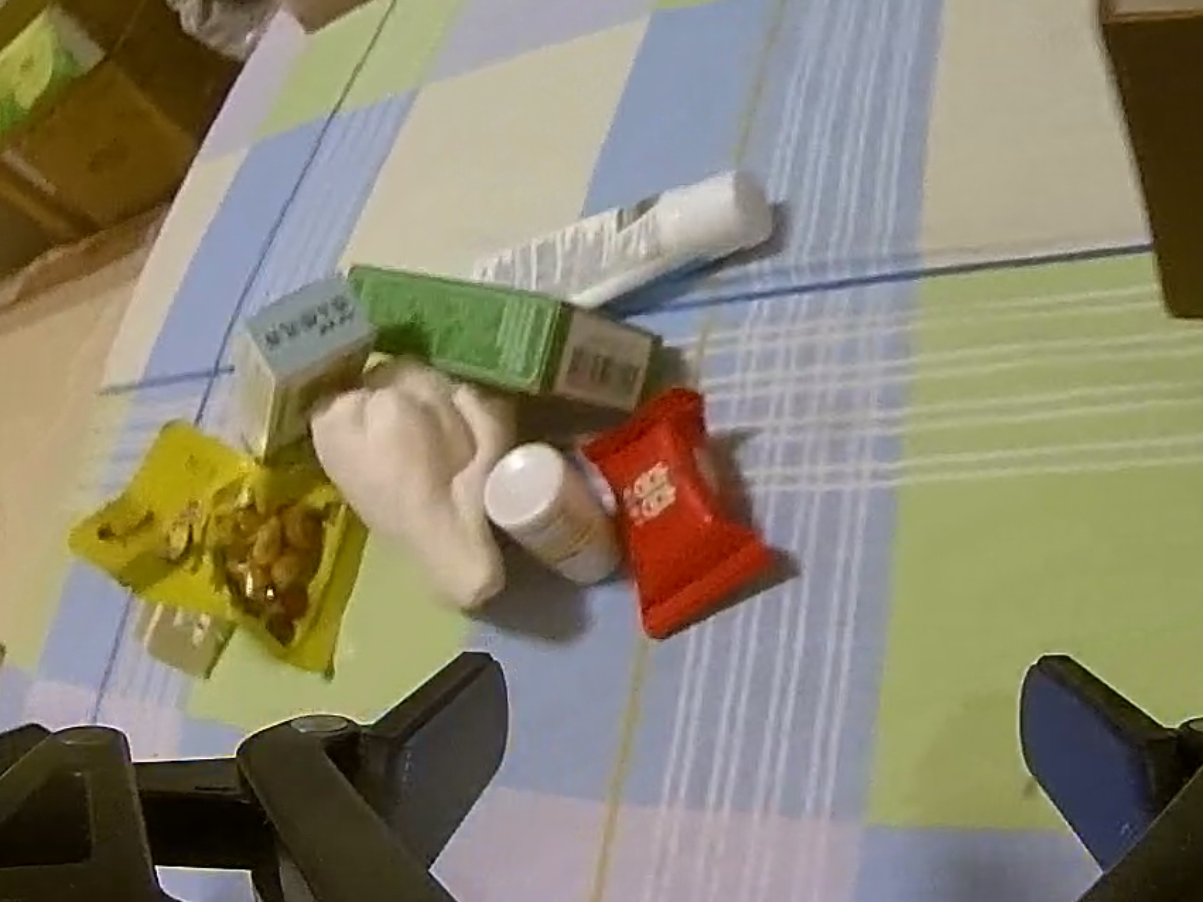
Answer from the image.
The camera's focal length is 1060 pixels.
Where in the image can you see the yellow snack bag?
x=224, y=539

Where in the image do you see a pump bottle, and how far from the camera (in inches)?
No pump bottle in this image

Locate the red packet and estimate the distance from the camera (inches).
x=683, y=532, 12.0 inches

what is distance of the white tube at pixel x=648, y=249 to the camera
14.5 inches

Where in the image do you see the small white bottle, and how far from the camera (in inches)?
x=549, y=511, 11.8 inches

